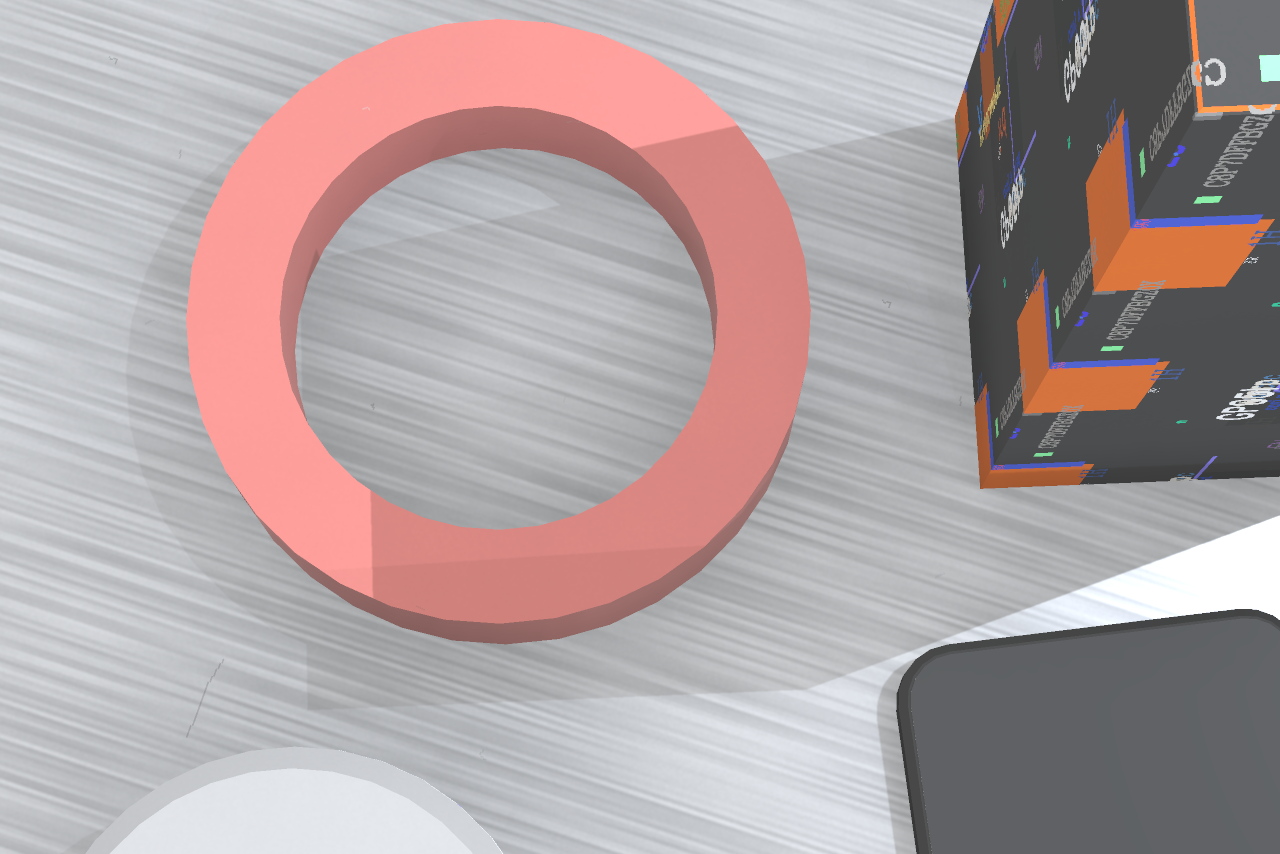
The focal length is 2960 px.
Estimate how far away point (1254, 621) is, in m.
0.52
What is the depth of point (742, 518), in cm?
51.9
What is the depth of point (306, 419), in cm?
53.3
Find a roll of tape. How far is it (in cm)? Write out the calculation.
Position in the image: (413, 127)
Endpoints: (420, 631), (571, 28)
Apparent size = √((571 − 420)² + (631 − 28)²) = 622 px
Real size ≈ 11.0 cm
Distance from the camera = focal length × real size ÷ apparent size = 2960 × 11.0 ÷ 622 = 52.3 cm
